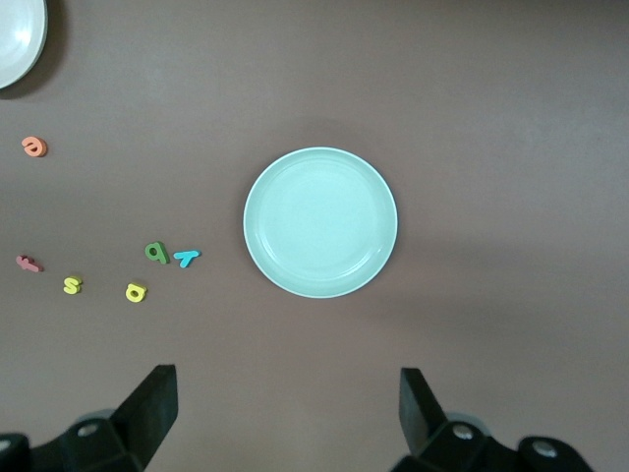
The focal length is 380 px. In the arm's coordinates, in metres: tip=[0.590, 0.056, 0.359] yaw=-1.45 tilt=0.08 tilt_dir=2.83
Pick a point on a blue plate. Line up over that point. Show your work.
Blue plate: pixel (319, 223)
Where the gripper would land: (315, 231)
Error right in the image ≈ 0.006 m
Error up in the image ≈ 0.010 m
Image right, in the arm's axes = (cos(yaw), sin(yaw)) = (cos(-1.45), sin(-1.45)) = (0.121, -0.993)
Image up, in the arm's axes = (-sin(yaw), cos(yaw)) = (0.993, 0.121)
Move = error right × image right + error up × image up = 0.006 × (0.121, -0.993) + 0.010 × (0.993, 0.121) = (0.011, -0.005) m
Goal = tip + move = (0.590, 0.056) + (0.011, -0.005) = (0.601, 0.051) m
Length of the move = √(0.011² + (-0.005)²) = 0.012 m
Lined up before the move (within 0.02 m)? 0.012 < 0.02, so yes
